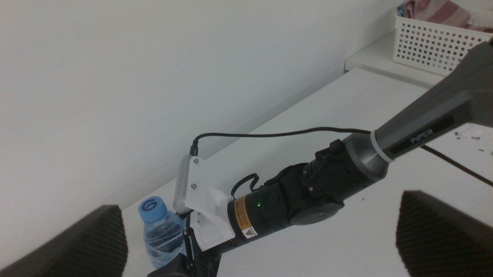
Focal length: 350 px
fingertip distance (the bottle located at 163,223) = 15.0 in
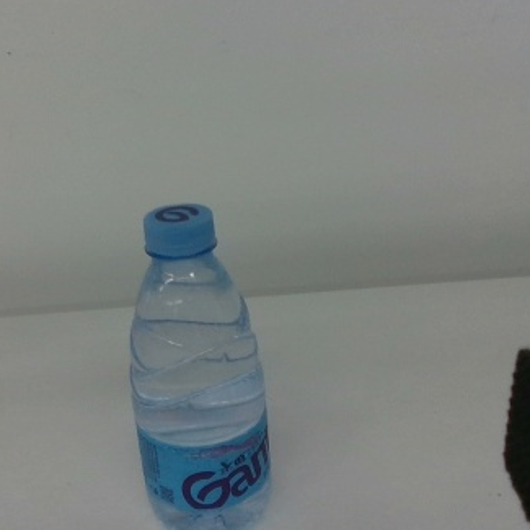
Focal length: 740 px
fingertip distance (the bottle located at 199,398) = 8.2 in
